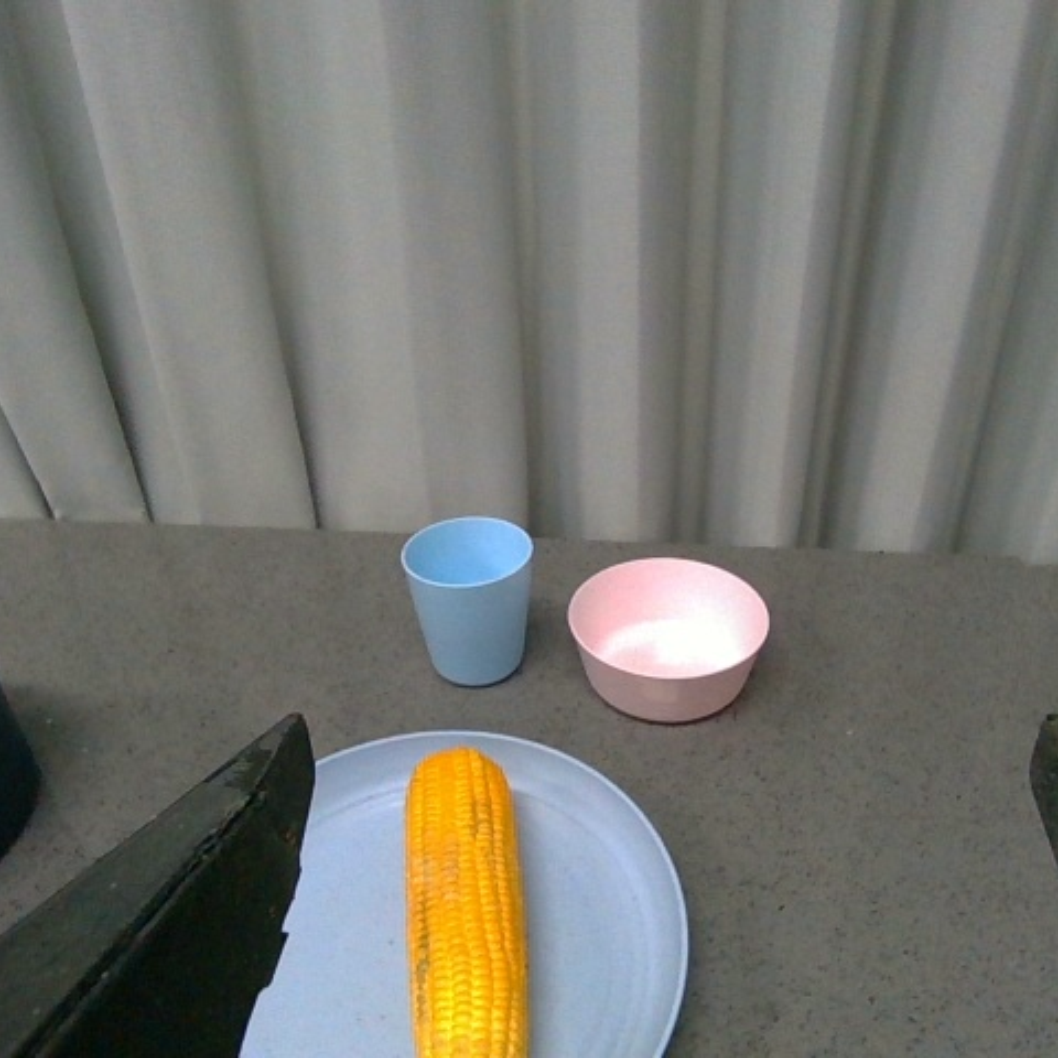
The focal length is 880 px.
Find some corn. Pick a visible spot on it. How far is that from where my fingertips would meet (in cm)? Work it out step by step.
Where the fingertips would meet: pixel (651, 736), depth ≈ 10.0 cm
Corn: pixel (466, 946), depth ≈ 32.8 cm
Forward = object depth − fingertip depth = 32.8 − 10.0 = 22.8 cm
Right of the fingertips ≈ -5.2 cm
Down from the fingertips ≈ 13.0 cm
Straight-line distance = √(forward² + right² + down²) = √(22.8² + (-5.2)² + 13.0²) = 26.8 cm
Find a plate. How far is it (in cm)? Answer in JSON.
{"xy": [609, 935], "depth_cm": 37.7}
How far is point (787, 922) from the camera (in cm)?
39.3
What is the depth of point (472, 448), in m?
0.66
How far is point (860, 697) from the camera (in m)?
0.52
